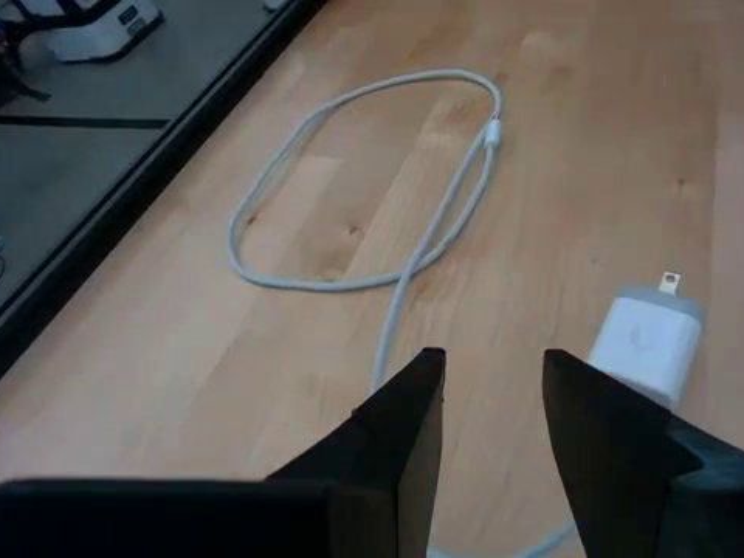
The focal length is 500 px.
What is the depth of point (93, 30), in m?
2.446
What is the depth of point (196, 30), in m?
2.576
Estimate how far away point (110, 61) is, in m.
2.561
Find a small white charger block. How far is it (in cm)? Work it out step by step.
Pixel: (648, 341)
Edge pixels: (606, 314), (695, 353)
Size in the image = √((695 - 606)² + (353 - 314)²) = 97 px
Actual size ≈ 3.5 cm
Depth = focal length · actual size / size in the image = 500 · 3.5 / 97 = 18.0 cm
